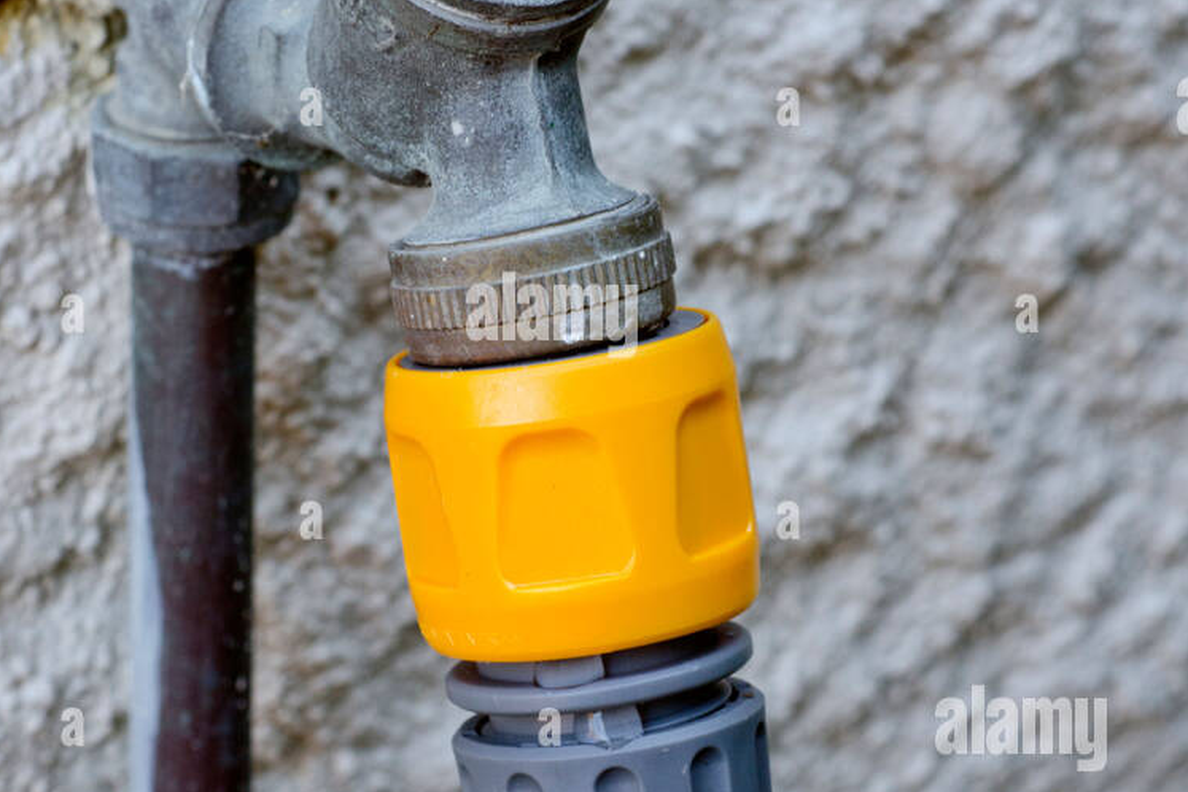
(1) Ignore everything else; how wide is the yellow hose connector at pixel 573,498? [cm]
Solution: 4.0 centimetres
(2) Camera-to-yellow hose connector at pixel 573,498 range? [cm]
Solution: 35.4 centimetres
